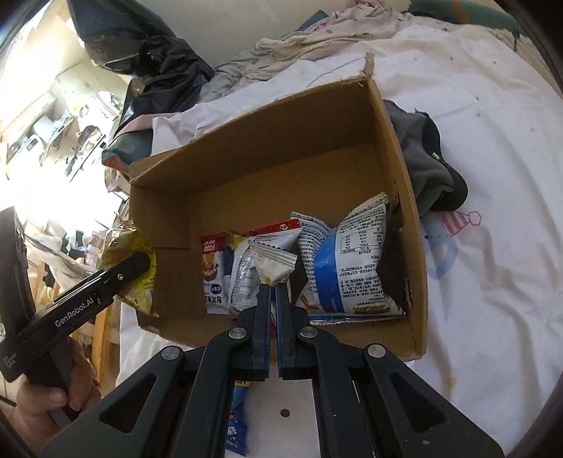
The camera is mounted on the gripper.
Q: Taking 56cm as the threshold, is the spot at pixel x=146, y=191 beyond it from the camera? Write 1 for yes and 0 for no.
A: 0
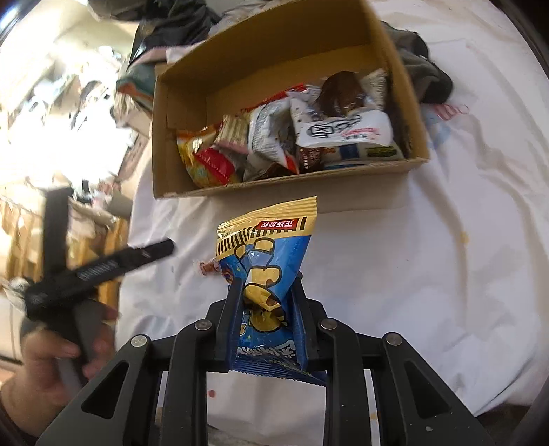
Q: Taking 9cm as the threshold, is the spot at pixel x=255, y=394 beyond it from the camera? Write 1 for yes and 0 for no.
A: 1
